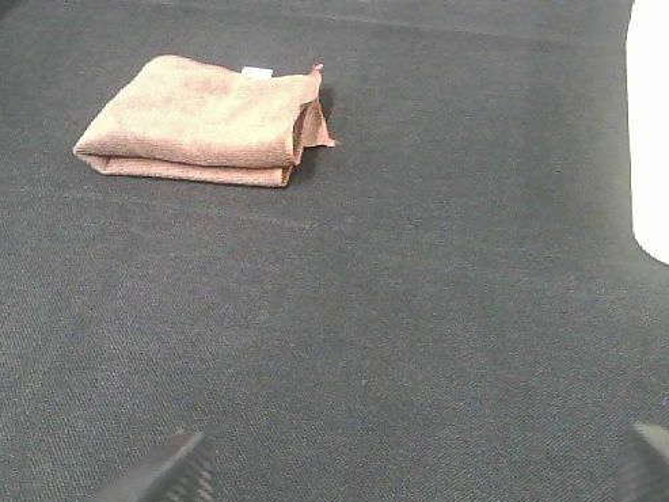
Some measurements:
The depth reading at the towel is 539 millimeters.
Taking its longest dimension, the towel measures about 178 millimeters.
